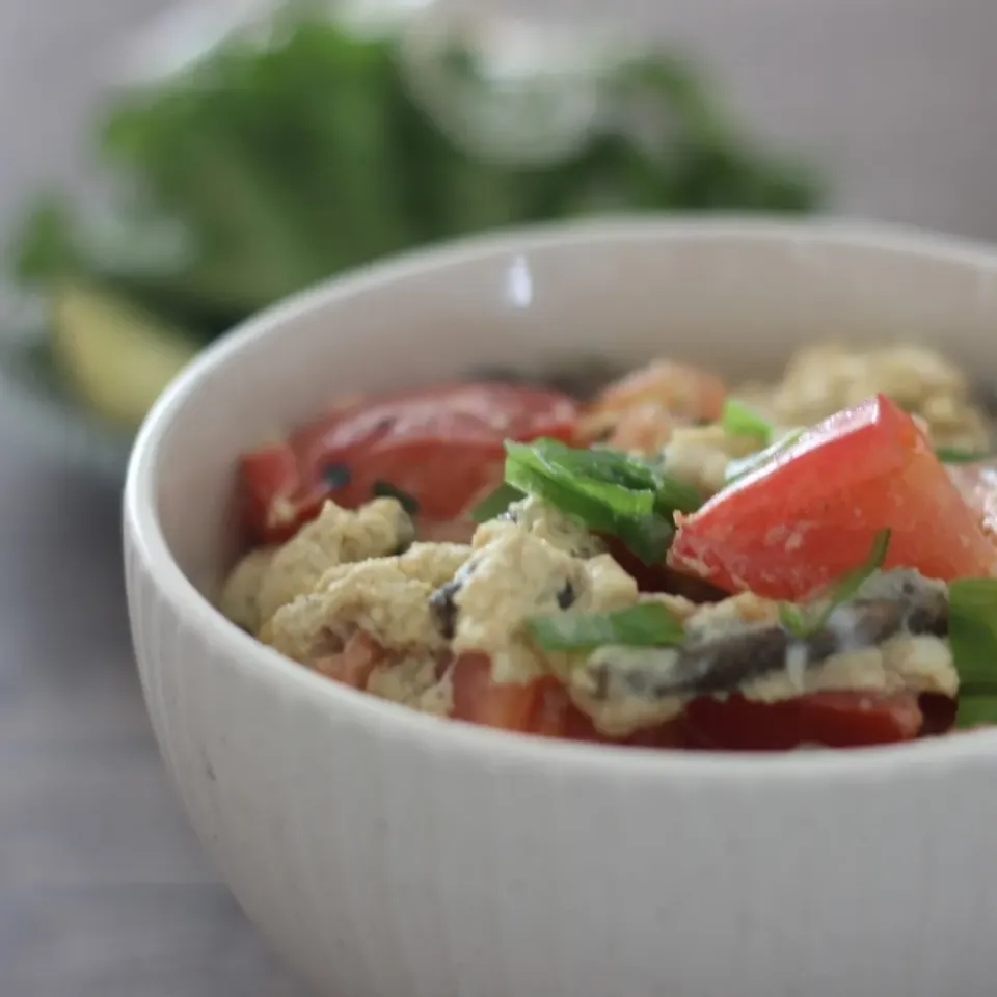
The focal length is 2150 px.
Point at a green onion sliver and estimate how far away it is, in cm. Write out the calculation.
Position in the image: (608, 629)
Edges: (531, 631), (680, 625)
Span in the image = sqrt((680 - 531)**2 + (631 - 625)**2) = 149 px
Physical span ~ 1.6 cm
Depth = focal length * physical span / span in the image = 2150 * 1.6 / 149 = 23.1 cm
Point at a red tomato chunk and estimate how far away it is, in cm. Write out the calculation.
Position in the image: (399, 452)
Edges: (243, 495), (576, 405)
Span in the image = sqrt((576 - 243)**2 + (495 - 405)**2) = 345 px
Physical span ~ 4.7 cm
Depth = focal length * physical span / span in the image = 2150 * 4.7 / 345 = 29.3 cm
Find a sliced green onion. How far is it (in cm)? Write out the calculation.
Position in the image: (603, 491)
Edges: (506, 452), (697, 508)
Span in the image = sqrt((697 - 506)**2 + (508 - 452)**2) = 199 px
Physical span ~ 2.4 cm
Depth = focal length * physical span / span in the image = 2150 * 2.4 / 199 = 25.9 cm
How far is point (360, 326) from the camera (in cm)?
31.5
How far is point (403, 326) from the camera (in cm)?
31.9
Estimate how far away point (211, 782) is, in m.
0.238
